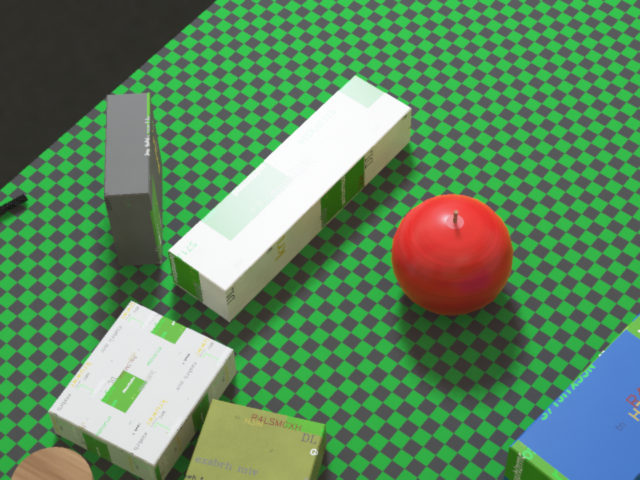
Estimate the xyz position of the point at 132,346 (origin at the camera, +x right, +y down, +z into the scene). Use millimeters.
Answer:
(-113, 64, 889)

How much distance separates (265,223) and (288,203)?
0.84 inches

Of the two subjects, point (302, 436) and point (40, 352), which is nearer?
point (302, 436)

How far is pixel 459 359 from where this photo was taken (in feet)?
2.993

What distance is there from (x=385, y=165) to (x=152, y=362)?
0.225 meters

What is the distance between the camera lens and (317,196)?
0.943 meters

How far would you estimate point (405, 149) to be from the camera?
1010 millimetres

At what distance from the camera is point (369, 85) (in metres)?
0.997

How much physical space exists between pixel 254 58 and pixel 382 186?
148 mm

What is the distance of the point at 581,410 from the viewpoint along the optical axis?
0.801 metres

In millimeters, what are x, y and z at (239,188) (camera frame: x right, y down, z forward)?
(-52, -33, 948)

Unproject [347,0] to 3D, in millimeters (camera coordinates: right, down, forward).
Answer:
(20, -178, 1094)

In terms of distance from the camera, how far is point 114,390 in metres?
0.872

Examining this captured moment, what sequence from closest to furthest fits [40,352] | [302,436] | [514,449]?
[514,449] → [302,436] → [40,352]

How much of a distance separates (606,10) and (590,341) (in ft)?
0.945

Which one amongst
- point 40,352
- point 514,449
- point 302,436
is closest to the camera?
point 514,449

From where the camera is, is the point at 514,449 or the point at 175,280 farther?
the point at 175,280

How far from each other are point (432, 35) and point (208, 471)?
392 millimetres

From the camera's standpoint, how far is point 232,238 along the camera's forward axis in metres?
0.925

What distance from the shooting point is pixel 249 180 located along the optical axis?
37.45 inches

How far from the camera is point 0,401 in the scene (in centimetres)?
90.1

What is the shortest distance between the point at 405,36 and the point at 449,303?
0.851ft

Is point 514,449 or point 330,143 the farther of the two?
point 330,143
